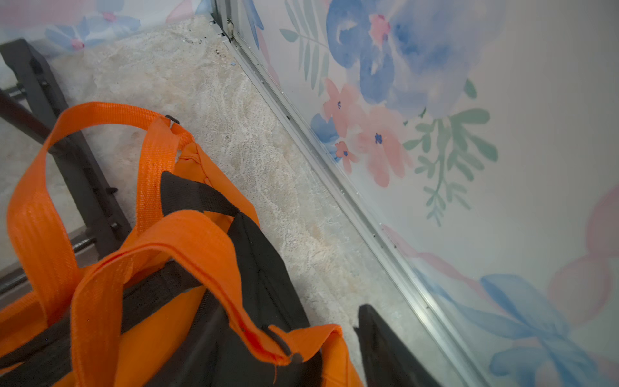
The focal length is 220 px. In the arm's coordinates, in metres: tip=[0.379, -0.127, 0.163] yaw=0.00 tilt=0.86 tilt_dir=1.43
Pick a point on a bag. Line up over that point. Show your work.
Bag: at (233, 333)
Going straight down, the gripper lands at: (277, 302)
Offset right in the image ≈ -0.026 m
Offset up in the image ≈ -0.004 m
Image right, in the arm's axes = (cos(yaw), sin(yaw)) = (cos(0.00), sin(0.00)) = (1.000, 0.000)
Image up, in the arm's axes = (-sin(yaw), cos(yaw)) = (0.000, 1.000)
Move = offset right * image right + offset up * image up = -0.026 * (1.000, 0.000) + (-0.004) * (0.000, 1.000) = (-0.026, -0.004) m
Target = tip + move = (0.379, -0.127) + (-0.026, -0.004) = (0.353, -0.131) m
Length of the move = sqrt((-0.026)^2 + (-0.004)^2) = 0.026 m
Lined up before the move (within 0.02 m)? 0.026 >= 0.02, so no
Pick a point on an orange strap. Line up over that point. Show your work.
Orange strap: at (54, 282)
Going straight down, the gripper lands at: (277, 302)
Offset right in the image ≈ -0.166 m
Offset up in the image ≈ 0.013 m
Image right, in the arm's axes = (cos(yaw), sin(yaw)) = (cos(0.00), sin(0.00)) = (1.000, 0.000)
Image up, in the arm's axes = (-sin(yaw), cos(yaw)) = (0.000, 1.000)
Move = offset right * image right + offset up * image up = -0.166 * (1.000, 0.000) + 0.013 * (0.000, 1.000) = (-0.166, 0.013) m
Target = tip + move = (0.379, -0.127) + (-0.166, 0.013) = (0.213, -0.114) m
Length of the move = sqrt((-0.166)^2 + 0.013^2) = 0.167 m
Lined up before the move (within 0.02 m)? 0.167 >= 0.02, so no
